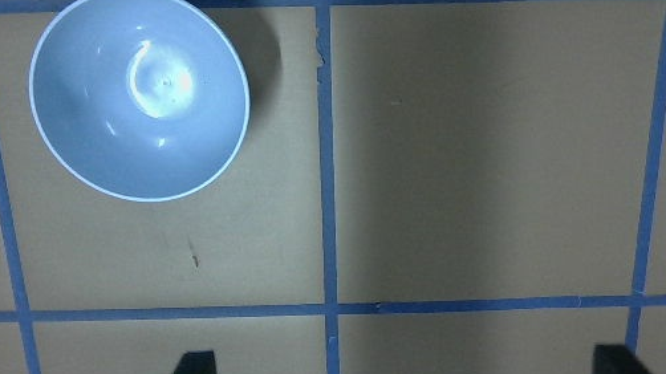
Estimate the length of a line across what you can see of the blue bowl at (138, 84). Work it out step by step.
True size ≈ 13.4 cm
Edge pixels: (29, 94), (248, 94)
Apparent size = 248 - 29 = 219 px
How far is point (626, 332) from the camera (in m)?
0.495
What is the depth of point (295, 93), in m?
0.439
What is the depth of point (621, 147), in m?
0.450
